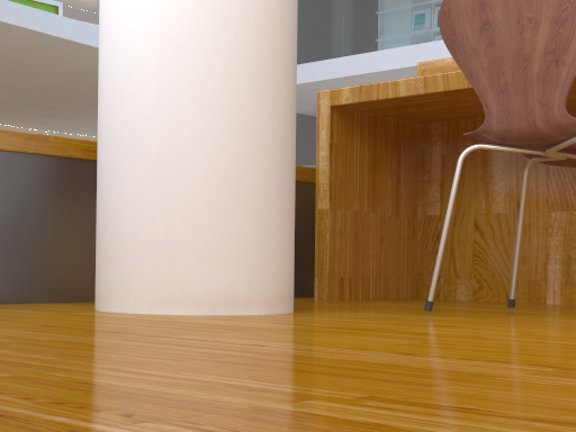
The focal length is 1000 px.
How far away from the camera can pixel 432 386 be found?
0.84 metres

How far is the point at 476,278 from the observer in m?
3.03

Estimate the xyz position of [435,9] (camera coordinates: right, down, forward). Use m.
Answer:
(1.49, -2.08, 10.27)

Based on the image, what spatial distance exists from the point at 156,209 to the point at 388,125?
1271 millimetres

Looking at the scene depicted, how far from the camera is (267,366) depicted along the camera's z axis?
98cm

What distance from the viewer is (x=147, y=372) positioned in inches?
35.4

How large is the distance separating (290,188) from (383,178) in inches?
38.5

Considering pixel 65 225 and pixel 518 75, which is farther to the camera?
pixel 65 225

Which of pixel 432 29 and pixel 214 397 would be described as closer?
pixel 214 397

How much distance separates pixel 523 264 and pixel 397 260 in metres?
0.38

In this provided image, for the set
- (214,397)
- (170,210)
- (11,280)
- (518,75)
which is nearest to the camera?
(214,397)

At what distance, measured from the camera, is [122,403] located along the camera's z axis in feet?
2.30

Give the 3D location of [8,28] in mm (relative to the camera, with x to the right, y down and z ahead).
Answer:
(-2740, -1835, 9729)

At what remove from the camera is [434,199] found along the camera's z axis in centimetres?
314

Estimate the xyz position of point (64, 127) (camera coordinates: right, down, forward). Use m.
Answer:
(-3.38, -1.34, 15.02)

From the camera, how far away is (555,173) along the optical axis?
2.88 metres

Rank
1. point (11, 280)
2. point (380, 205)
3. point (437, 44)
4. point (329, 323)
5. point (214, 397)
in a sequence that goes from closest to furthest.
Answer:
point (214, 397) → point (329, 323) → point (11, 280) → point (380, 205) → point (437, 44)

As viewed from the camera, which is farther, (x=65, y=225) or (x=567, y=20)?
(x=65, y=225)

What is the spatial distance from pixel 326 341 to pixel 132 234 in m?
0.76

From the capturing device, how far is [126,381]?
2.72ft

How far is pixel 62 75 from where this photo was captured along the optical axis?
37.9 ft

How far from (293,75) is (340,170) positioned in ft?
2.61

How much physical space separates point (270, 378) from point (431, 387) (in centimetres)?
14
